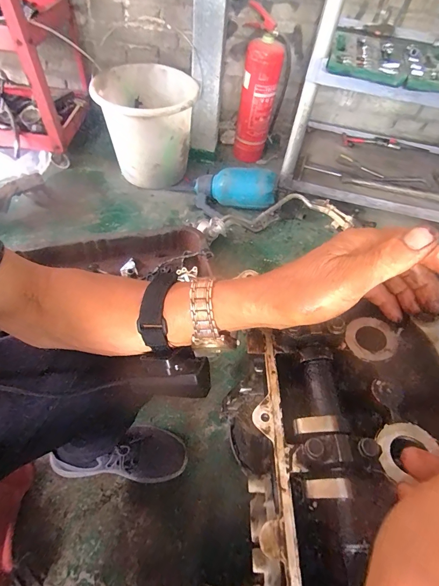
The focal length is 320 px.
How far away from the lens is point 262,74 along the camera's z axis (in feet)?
3.382

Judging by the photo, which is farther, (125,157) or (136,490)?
(125,157)

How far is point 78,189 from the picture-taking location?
1.118 m

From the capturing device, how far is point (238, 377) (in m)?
0.767

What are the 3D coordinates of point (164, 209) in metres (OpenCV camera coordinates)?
(-0.193, -0.293, 1.109)

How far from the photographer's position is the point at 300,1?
985mm

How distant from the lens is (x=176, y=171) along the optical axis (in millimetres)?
1118

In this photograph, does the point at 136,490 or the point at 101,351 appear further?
the point at 136,490

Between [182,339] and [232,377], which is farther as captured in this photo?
[232,377]

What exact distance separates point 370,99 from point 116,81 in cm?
86.3

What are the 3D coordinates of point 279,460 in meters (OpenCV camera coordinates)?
(0.041, 0.114, 0.215)

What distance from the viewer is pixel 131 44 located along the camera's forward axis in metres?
1.106

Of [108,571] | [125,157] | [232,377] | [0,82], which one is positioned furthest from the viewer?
[0,82]

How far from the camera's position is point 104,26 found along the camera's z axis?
1050 millimetres

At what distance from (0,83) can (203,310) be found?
1.508m

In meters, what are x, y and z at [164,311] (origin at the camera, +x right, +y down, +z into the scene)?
(-0.045, 0.015, 0.259)

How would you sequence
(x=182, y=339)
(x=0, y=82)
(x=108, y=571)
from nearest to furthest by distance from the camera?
1. (x=182, y=339)
2. (x=108, y=571)
3. (x=0, y=82)

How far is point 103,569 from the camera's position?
0.550 metres

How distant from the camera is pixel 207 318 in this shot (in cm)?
24.5

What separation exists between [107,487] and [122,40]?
4.414 feet

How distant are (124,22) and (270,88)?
53.0 centimetres

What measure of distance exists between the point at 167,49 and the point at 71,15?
31.2cm

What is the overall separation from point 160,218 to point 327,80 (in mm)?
617
